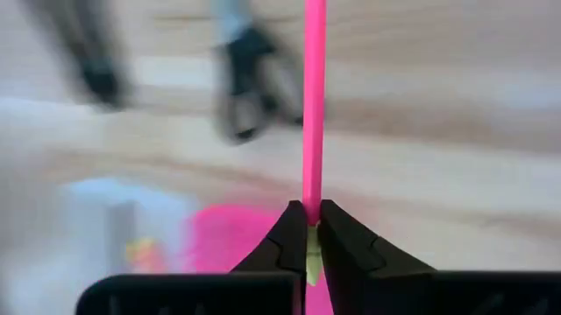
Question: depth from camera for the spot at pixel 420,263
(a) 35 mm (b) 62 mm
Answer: (b) 62 mm

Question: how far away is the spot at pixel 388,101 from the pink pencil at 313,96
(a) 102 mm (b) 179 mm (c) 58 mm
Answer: (a) 102 mm

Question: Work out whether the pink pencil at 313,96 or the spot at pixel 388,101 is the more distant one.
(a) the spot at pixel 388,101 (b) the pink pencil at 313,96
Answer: (a) the spot at pixel 388,101

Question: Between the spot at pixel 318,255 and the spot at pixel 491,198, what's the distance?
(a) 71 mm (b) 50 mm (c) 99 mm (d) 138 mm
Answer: (d) 138 mm

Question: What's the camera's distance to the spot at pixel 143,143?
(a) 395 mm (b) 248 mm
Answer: (b) 248 mm

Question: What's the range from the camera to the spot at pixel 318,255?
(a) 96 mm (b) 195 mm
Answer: (a) 96 mm

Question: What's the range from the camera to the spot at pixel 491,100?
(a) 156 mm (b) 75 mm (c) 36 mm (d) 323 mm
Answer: (a) 156 mm

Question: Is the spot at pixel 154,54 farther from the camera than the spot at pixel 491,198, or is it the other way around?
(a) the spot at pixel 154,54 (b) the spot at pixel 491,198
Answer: (a) the spot at pixel 154,54

